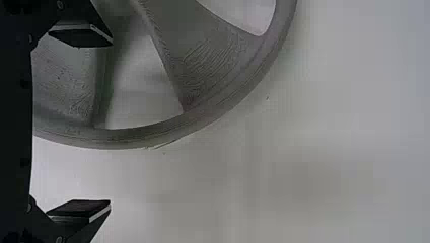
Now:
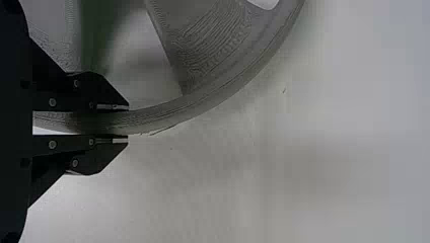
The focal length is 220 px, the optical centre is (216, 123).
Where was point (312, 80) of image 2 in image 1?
[299, 93]
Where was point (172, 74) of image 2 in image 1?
[169, 89]
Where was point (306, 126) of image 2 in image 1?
[295, 135]
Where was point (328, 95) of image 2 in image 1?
[314, 106]
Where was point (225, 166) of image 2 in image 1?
[219, 174]
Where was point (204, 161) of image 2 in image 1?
[199, 170]
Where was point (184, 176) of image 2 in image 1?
[180, 184]
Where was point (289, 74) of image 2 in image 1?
[277, 87]
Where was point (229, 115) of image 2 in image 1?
[222, 127]
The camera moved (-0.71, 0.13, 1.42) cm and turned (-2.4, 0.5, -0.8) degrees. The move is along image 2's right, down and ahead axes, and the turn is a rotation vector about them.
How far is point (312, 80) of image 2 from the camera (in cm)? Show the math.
Match in image 1: (299, 93)
Lens distortion: small
Without the rotation = (299, 93) rotated by (2.4, -0.5, 0.8) degrees = (298, 85)
Shift in x = 298 − 312 = -14 px
Pixels from centre = 298 − 216 = 82 px
Depth = (focal length × move right − pixels from centre × move ahead) / shift = (220 × (-0.71) − 82 × 1.42) / (-14) = (-156.2 − 116.44) / (-14) = -272.64 / (-14) = 19.5 cm
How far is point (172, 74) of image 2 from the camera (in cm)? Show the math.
Match in image 1: (169, 89)
Lens distortion: small
Without the rotation = (169, 89) rotated by (2.4, -0.5, 0.8) degrees = (167, 79)
Shift in x = 167 − 172 = -5 px, too small to triangulate
Depth by eye ≈ 17.6 cm
